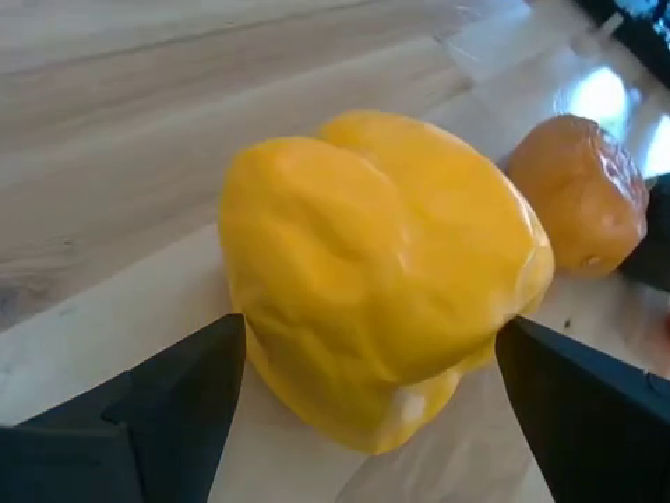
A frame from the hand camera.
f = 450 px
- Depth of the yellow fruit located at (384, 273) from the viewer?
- Approx. 8.6 centimetres
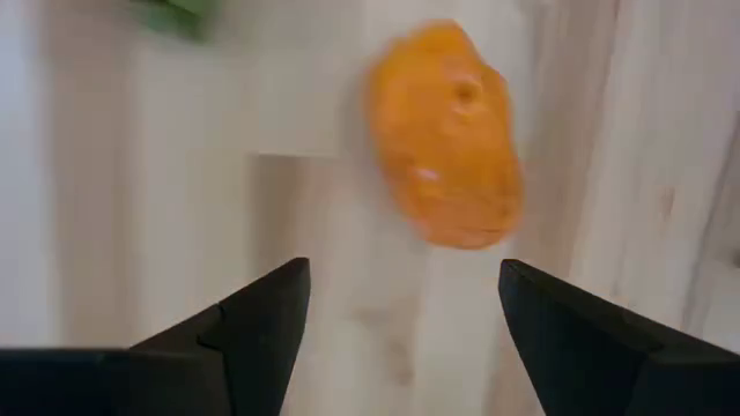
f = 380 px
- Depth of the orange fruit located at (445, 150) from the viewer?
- Approx. 14.3 centimetres
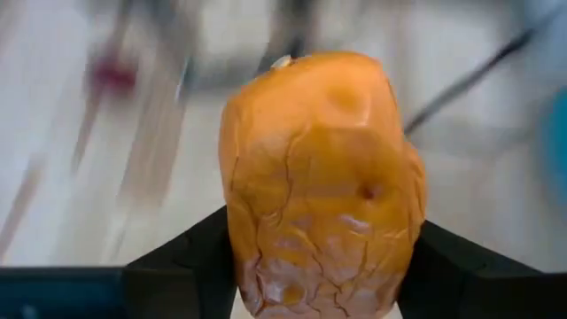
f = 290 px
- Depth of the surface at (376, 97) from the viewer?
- Approx. 6.7 centimetres
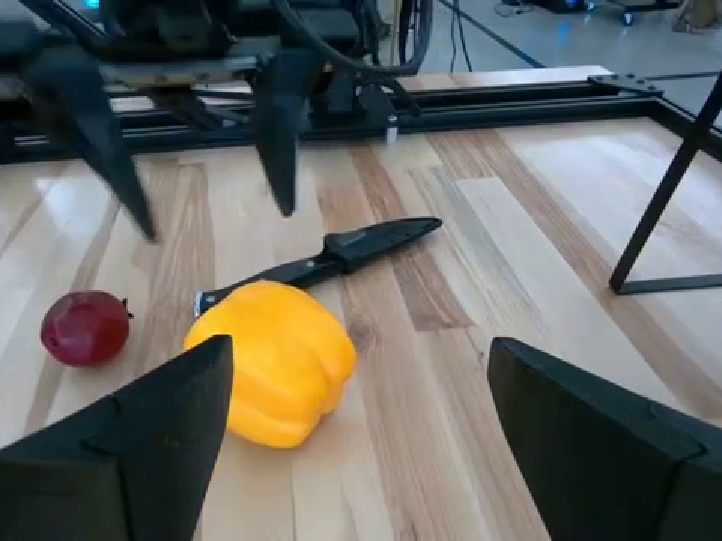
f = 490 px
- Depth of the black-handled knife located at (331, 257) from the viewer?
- Approx. 35.7 centimetres
